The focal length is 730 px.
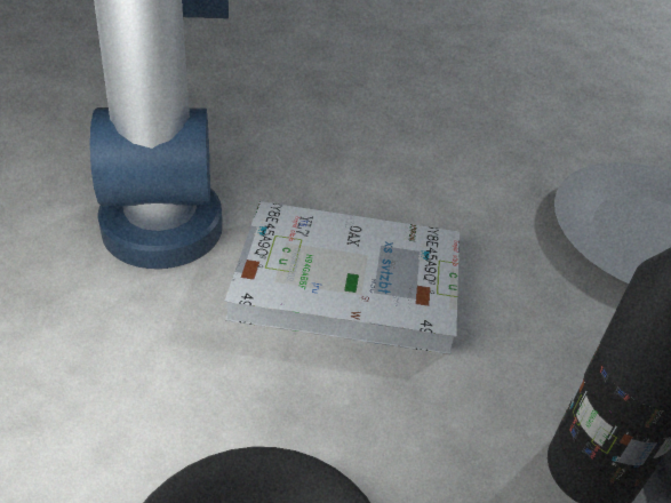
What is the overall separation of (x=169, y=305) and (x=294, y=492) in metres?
0.255

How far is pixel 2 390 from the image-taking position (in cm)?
69.6

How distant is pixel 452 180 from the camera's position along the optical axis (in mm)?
978

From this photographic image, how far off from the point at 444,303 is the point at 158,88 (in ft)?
1.175

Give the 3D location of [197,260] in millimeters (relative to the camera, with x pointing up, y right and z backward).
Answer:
(-10, -155, -835)

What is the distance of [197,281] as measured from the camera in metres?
0.811

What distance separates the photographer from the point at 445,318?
0.756 m

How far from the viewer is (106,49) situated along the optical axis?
69.4cm

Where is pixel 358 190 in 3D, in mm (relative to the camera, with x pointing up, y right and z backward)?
(79, 30, -947)

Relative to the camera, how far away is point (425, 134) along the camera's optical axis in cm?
105.1

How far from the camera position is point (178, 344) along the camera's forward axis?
0.747 metres

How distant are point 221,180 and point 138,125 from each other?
22.0cm

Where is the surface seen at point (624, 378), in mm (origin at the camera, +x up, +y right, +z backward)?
(-96, 217, -540)

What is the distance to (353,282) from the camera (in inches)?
30.86

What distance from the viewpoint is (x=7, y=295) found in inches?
30.67
